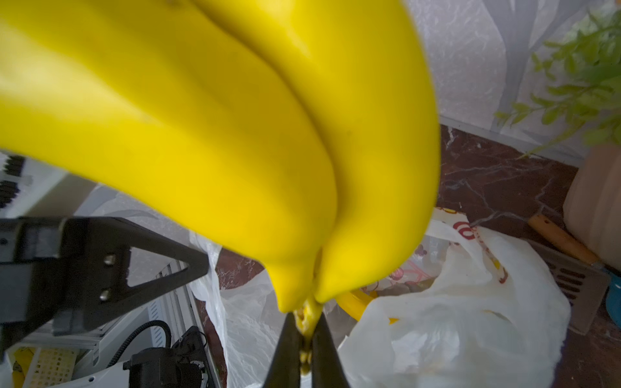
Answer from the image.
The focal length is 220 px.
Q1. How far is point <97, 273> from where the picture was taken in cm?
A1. 13.8

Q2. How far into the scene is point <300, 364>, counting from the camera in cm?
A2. 7.1

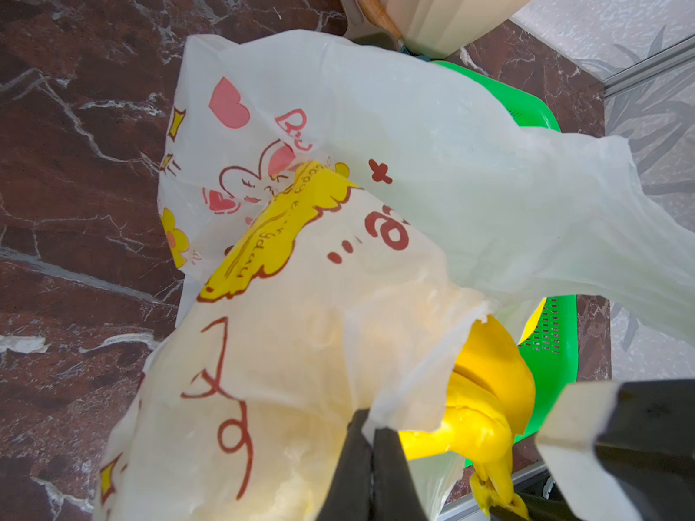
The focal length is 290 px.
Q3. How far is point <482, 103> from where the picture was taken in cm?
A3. 13.7

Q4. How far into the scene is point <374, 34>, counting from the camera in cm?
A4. 34.1

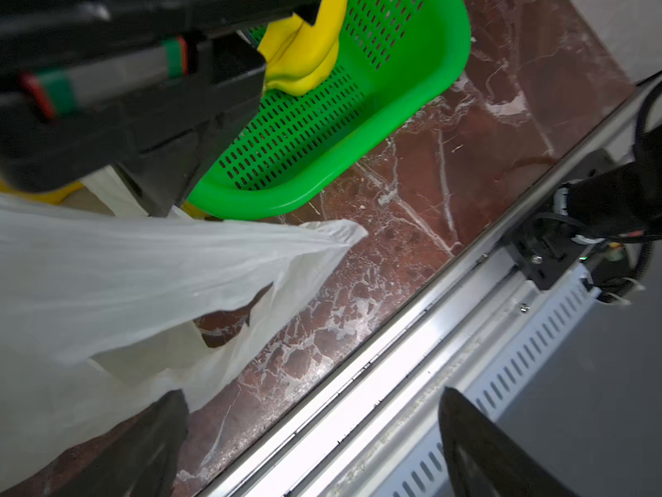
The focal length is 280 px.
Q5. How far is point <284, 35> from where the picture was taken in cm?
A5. 21.6

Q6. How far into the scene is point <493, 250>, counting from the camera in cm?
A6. 32.1

